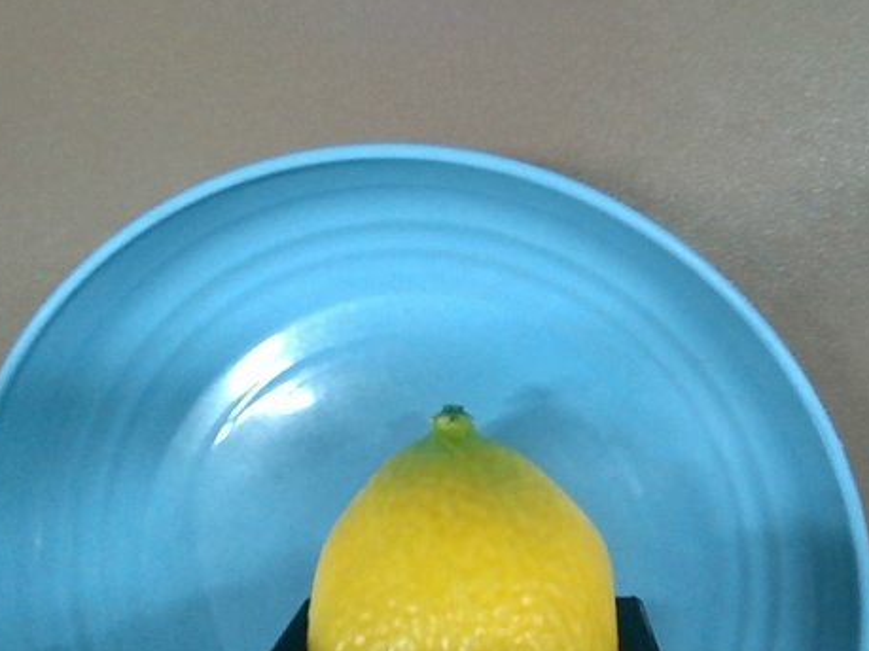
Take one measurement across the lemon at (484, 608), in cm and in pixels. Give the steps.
Physical size ≈ 5.2 cm
Edge pixels: (311, 608), (614, 608)
Apparent size = 614 - 311 = 303 px
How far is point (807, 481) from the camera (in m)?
0.15
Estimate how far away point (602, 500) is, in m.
0.17
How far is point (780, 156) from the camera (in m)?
0.17
